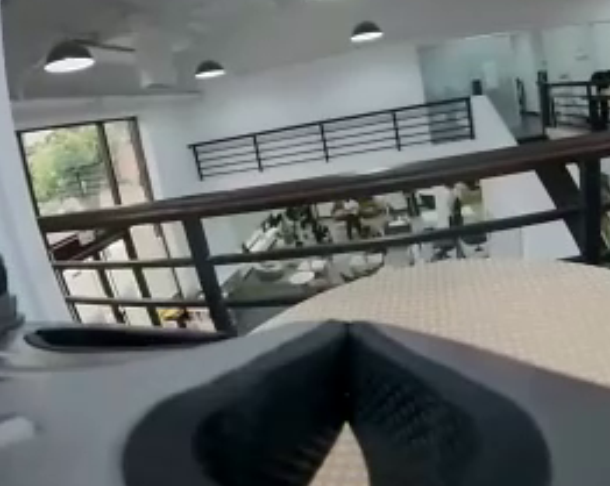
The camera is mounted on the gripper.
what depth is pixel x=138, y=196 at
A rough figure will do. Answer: 6.7 meters
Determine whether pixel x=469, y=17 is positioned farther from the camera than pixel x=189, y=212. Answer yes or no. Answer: yes
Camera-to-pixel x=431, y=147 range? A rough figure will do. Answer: 6.7 meters
